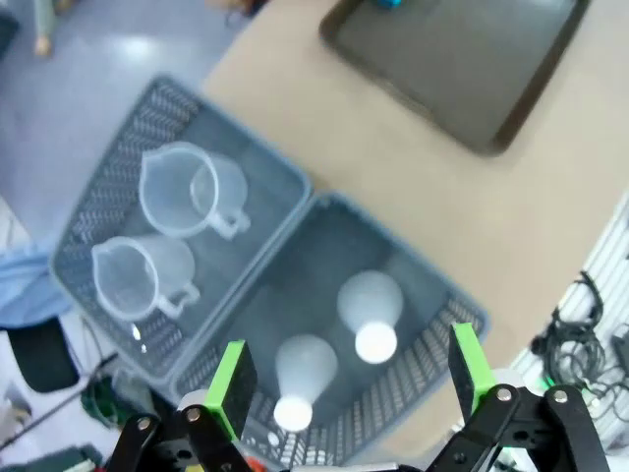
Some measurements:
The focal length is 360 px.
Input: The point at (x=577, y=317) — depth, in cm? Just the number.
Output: 56.2
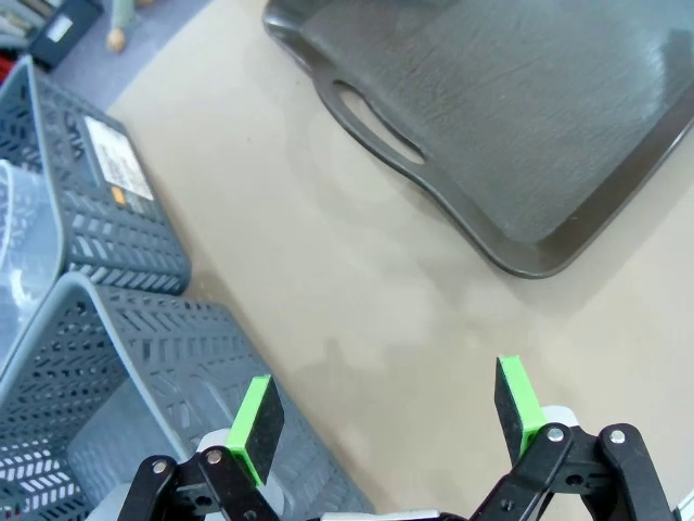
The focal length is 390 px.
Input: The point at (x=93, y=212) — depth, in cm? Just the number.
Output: 19.9
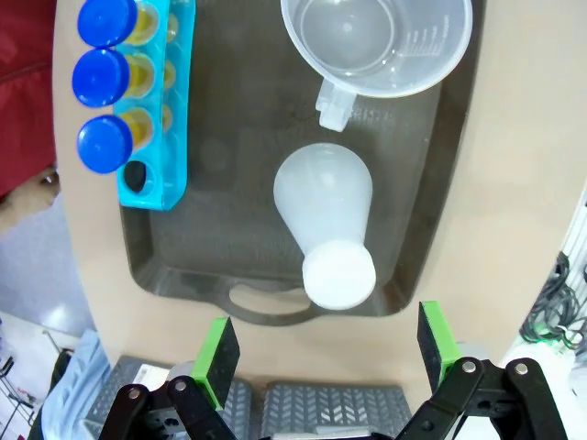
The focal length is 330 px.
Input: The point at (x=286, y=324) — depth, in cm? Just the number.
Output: 32.5
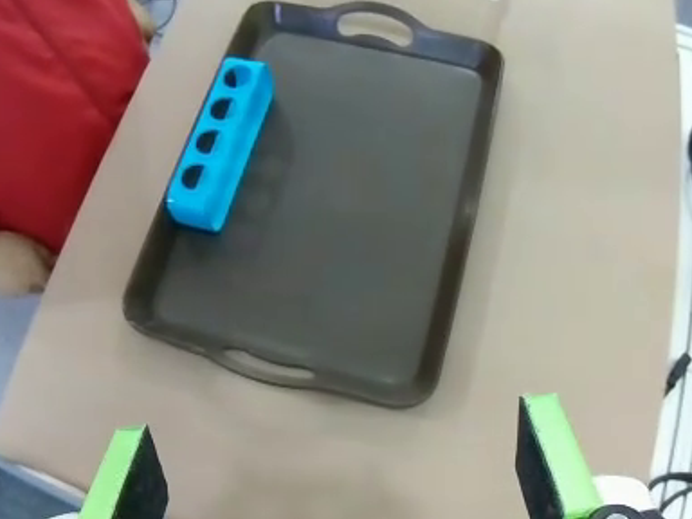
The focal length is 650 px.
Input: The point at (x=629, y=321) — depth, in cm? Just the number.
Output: 58.3
